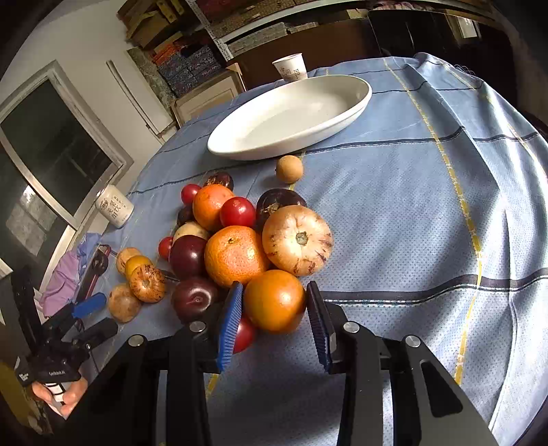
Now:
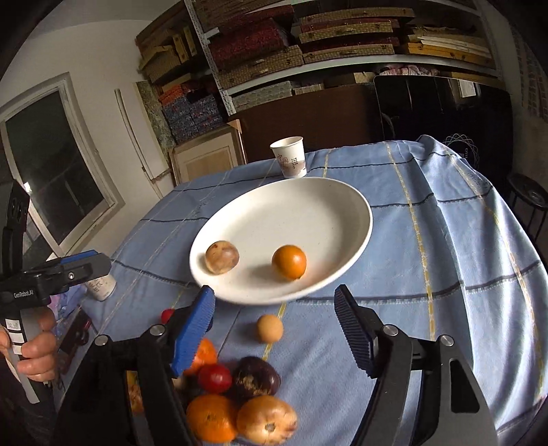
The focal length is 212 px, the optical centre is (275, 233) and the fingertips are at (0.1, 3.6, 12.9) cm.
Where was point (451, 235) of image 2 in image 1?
[447, 102]
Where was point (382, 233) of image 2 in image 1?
[384, 105]
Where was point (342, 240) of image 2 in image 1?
[347, 107]
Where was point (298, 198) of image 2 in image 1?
[303, 93]
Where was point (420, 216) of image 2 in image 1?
[417, 96]
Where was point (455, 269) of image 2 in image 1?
[455, 120]
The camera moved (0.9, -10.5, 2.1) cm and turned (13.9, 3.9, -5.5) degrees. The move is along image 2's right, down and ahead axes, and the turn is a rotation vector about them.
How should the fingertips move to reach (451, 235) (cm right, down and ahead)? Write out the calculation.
In image 1: (447, 102)
Lens distortion: too large to triangulate
Depth by eye ≈ 19.0 cm
Right of the camera ≈ 21.4 cm
Down from the camera ≈ 0.2 cm
Offset = (right, down, depth) - fingertips = (21.4, 0.2, 19.0) - (0.1, 3.6, 12.9) = (21.3, -3.4, 6.1) cm
If I closed now, would that point be between the fingertips? no
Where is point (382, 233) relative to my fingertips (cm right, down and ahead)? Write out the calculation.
In image 1: (384, 105)
Lens distortion: too large to triangulate
Depth by eye ≈ 25.6 cm
Right of the camera ≈ 14.3 cm
Down from the camera ≈ -0.1 cm
Offset = (right, down, depth) - fingertips = (14.3, -0.1, 25.6) - (0.1, 3.6, 12.9) = (14.2, -3.7, 12.7) cm
If I closed now, would that point be between the fingertips? no
